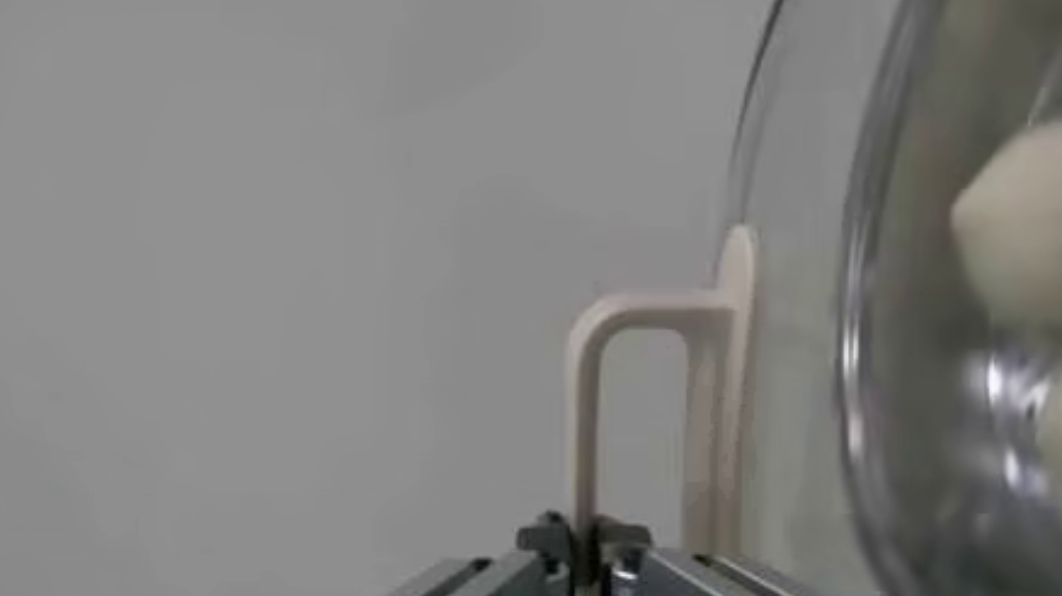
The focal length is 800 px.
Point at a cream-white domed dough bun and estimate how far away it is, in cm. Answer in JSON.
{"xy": [1055, 214], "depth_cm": 27.8}
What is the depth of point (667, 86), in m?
0.536
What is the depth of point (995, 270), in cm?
30.0
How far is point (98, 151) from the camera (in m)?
0.542
